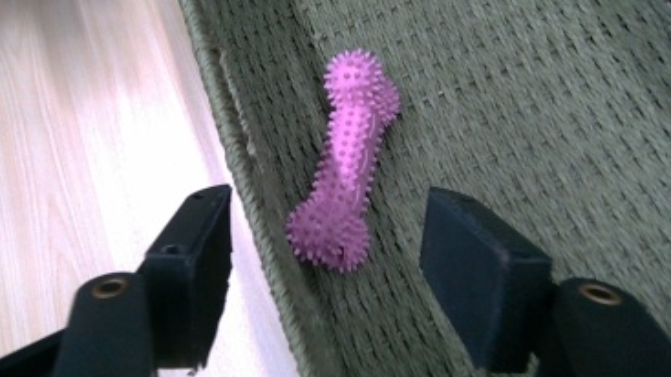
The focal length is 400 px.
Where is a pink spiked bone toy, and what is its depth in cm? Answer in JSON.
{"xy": [328, 235], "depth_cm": 19.3}
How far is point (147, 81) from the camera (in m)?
0.31
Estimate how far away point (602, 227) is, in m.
0.22
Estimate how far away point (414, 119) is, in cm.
25.2
